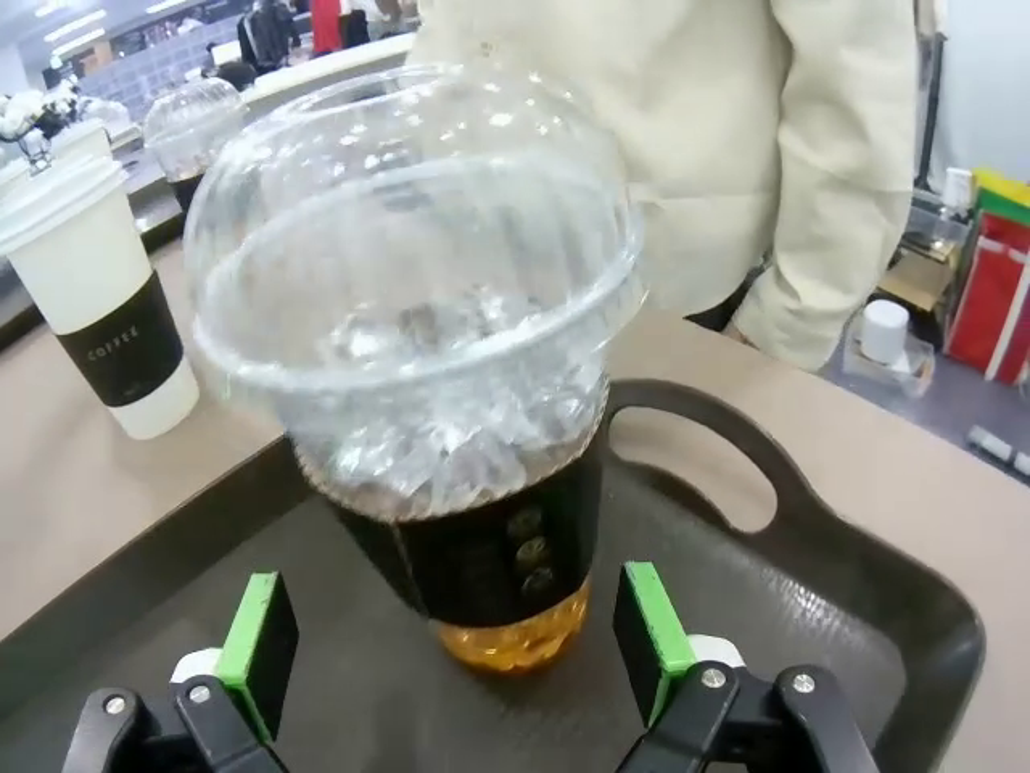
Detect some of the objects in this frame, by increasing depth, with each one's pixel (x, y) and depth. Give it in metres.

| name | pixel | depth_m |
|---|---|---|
| dark brown serving tray | [370, 690] | 0.190 |
| white cylindrical container | [70, 235] | 0.226 |
| clear plastic cup | [187, 128] | 0.356 |
| white cylindrical container | [86, 139] | 0.494 |
| white cylindrical container | [959, 190] | 1.388 |
| red bag | [988, 332] | 1.395 |
| white cylindrical container | [884, 332] | 1.459 |
| clear plastic cup | [115, 118] | 1.800 |

